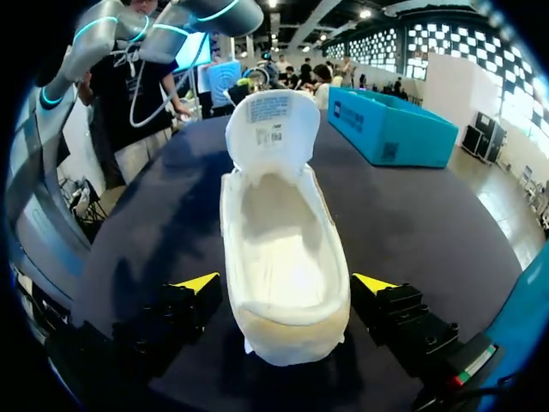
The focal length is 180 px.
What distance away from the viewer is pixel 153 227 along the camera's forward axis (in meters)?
0.250

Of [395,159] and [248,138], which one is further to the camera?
[395,159]

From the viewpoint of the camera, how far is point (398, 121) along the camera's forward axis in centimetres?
29.0

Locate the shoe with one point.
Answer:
[283, 215]

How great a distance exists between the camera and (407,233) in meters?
0.229

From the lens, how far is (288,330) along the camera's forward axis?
0.073m

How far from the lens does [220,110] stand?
2.490 m

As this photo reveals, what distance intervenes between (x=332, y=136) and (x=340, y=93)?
0.489 feet

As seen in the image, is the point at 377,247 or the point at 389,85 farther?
the point at 389,85

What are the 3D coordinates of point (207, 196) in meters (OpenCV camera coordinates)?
(-0.142, -0.025, 0.303)

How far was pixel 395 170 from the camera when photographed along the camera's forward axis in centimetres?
35.8

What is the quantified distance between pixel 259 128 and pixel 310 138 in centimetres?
4.5

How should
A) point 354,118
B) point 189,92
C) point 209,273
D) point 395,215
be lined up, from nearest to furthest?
1. point 209,273
2. point 395,215
3. point 354,118
4. point 189,92

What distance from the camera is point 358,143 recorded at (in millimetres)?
415

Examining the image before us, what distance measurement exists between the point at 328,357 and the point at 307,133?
0.208m

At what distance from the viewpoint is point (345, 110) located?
44.7cm

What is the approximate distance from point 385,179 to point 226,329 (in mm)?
370

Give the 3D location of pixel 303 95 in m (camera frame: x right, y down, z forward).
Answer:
(0.013, -0.087, 0.117)
